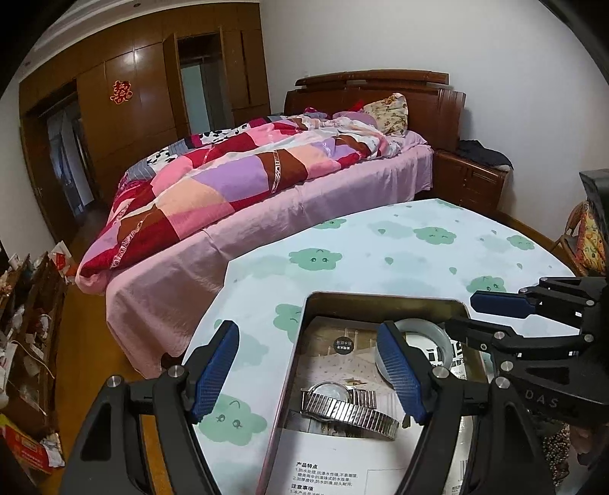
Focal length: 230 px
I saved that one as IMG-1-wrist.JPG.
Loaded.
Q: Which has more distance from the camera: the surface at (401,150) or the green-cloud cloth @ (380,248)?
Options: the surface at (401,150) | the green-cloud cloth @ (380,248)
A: the surface at (401,150)
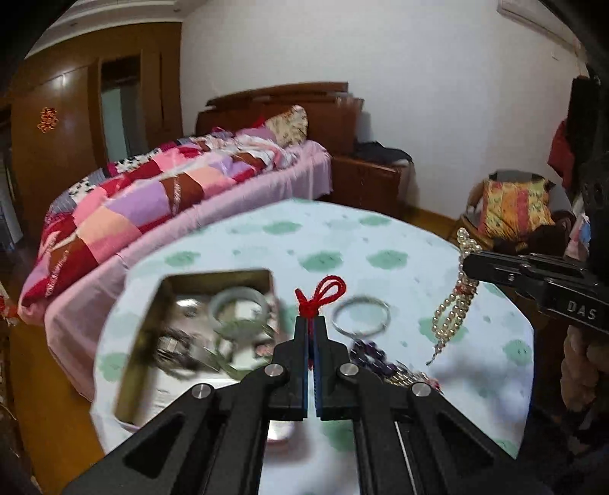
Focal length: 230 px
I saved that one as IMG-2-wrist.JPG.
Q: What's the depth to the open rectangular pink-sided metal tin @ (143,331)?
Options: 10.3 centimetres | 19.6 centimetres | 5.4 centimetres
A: 19.6 centimetres
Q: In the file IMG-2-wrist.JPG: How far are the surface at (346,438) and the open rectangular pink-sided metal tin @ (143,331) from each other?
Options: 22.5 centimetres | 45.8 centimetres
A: 22.5 centimetres
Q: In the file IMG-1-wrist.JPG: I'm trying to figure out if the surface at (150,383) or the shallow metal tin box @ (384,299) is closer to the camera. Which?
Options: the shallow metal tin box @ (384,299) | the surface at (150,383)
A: the surface at (150,383)
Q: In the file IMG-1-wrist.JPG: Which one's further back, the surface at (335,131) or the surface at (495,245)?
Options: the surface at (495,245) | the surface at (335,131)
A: the surface at (335,131)
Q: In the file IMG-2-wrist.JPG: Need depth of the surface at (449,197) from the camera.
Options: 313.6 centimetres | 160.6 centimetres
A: 160.6 centimetres
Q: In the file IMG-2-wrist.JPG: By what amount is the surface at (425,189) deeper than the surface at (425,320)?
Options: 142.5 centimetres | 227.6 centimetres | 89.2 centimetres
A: 142.5 centimetres
